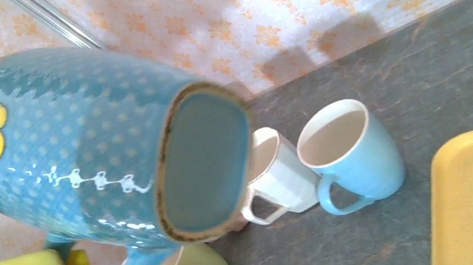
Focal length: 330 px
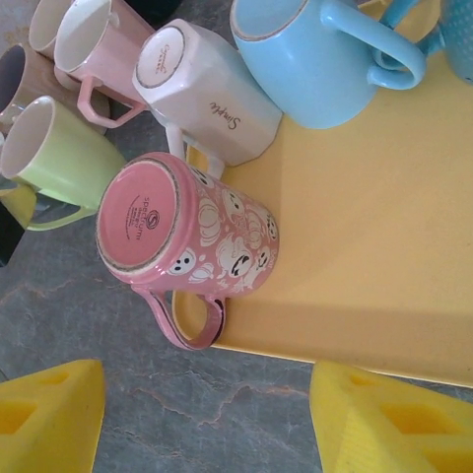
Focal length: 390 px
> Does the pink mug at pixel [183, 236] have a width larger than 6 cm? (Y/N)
Y
